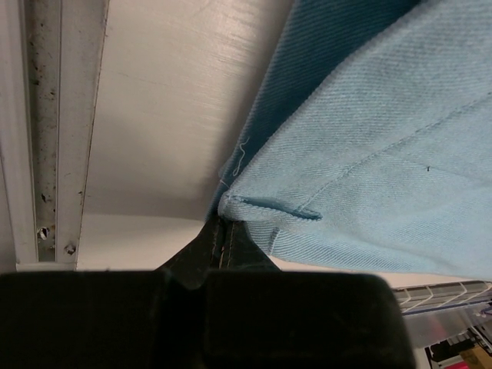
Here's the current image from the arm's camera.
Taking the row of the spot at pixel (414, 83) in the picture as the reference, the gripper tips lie below it.
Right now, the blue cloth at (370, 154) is 7.2 centimetres from the gripper tips.
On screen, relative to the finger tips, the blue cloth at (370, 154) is higher.
